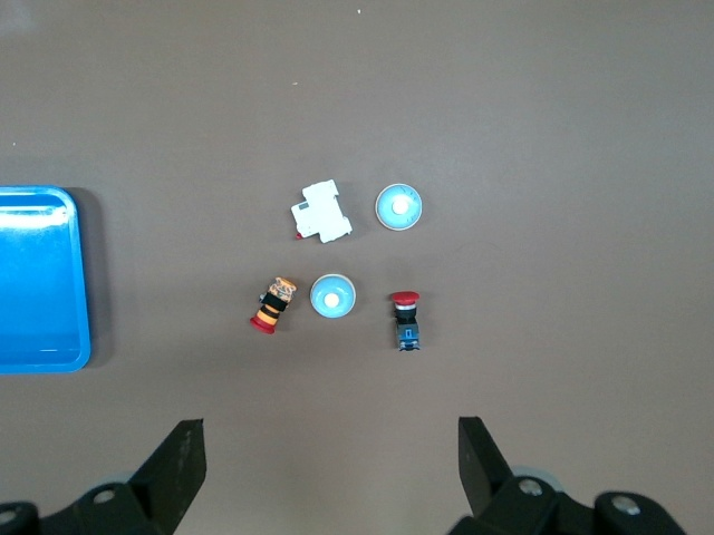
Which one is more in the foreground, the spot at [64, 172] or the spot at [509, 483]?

The spot at [509, 483] sits closer.

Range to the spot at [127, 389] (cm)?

It's roughly 64.3 centimetres from the lens.

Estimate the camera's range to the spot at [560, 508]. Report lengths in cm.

It's 9.9 centimetres away.

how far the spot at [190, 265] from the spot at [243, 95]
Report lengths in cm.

Around 25.0 centimetres, point to point.

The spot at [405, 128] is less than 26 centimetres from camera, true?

no

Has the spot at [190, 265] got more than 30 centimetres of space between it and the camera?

yes

